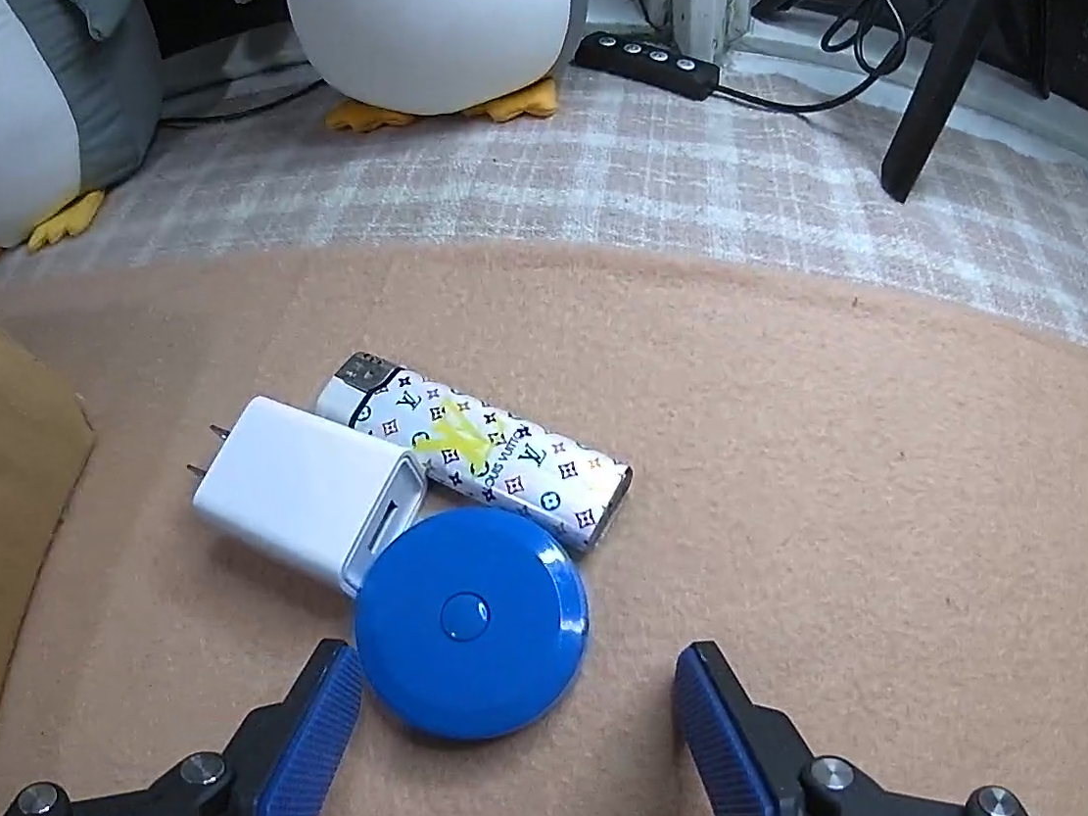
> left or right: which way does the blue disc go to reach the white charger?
Left
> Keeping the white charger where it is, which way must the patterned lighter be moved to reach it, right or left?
Left
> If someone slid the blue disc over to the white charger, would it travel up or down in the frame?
Up
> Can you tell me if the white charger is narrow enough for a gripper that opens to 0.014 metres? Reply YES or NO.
NO
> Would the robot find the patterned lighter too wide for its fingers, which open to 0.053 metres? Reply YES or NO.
NO
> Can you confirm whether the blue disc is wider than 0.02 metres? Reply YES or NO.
YES
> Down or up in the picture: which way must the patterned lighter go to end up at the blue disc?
Down
